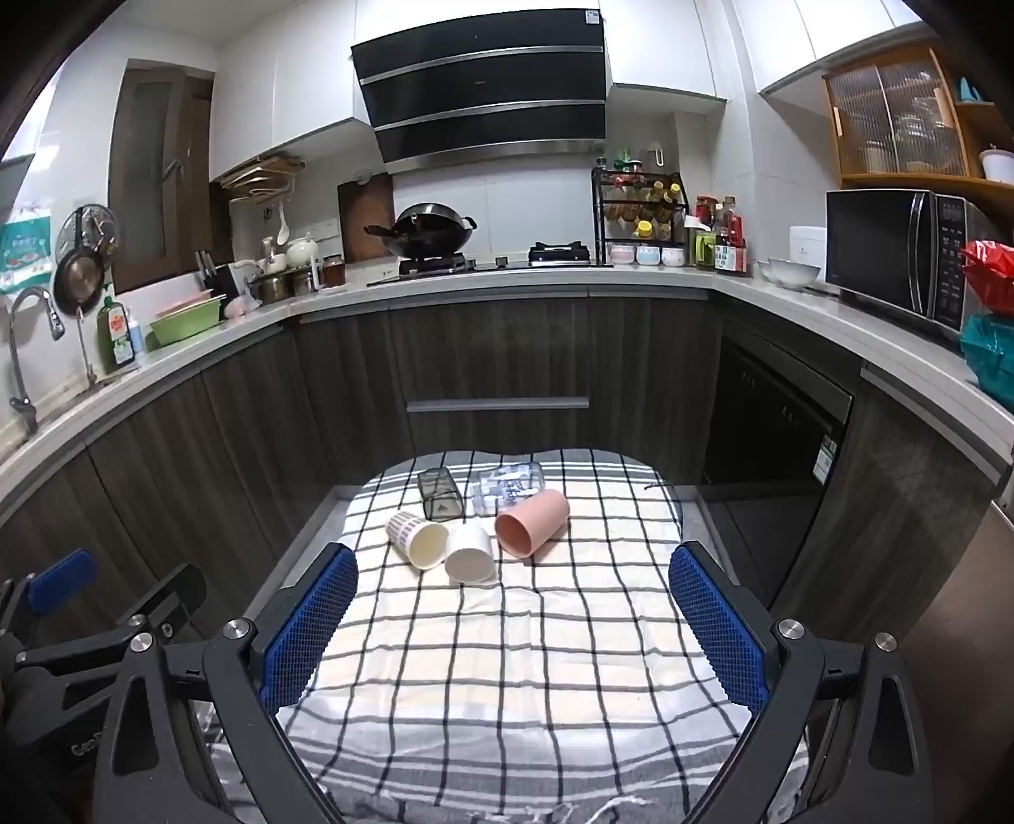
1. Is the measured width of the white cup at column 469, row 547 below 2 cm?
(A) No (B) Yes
(A) No
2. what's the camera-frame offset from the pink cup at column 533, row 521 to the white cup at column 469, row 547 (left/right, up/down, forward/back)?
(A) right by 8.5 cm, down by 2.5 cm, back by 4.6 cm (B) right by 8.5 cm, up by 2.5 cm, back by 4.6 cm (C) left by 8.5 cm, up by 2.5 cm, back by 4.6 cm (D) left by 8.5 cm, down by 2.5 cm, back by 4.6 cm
(D) left by 8.5 cm, down by 2.5 cm, back by 4.6 cm
